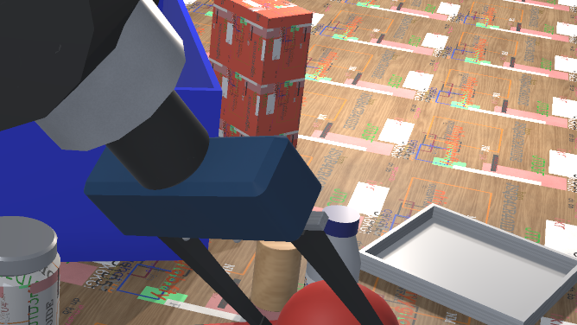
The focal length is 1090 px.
**Question:** From the camera, how far is the box at (259,62)? No need to be exact. Reply in plain English.
**Answer:** Depth: 120 cm.

**Question:** What's the z-distance of the jar at (9,293) from the camera? No need to be exact. Reply in plain English.
**Answer:** It's 74 cm away.

**Question:** Tell me the distance from the viewpoint to the surface at (482,207). No need to be exact. Reply in plain English.
**Answer:** Somewhere near 119 cm.

**Question:** please estimate depth for the cylinder at (275,274)
No need to be exact. Reply in plain English.
**Answer:** Estimated at 94 cm.

**Question:** Using depth, how far is the tray at (473,268) from the surface at (453,87)? No need to be exact. Reply in plain English.
**Answer:** Approximately 54 cm.

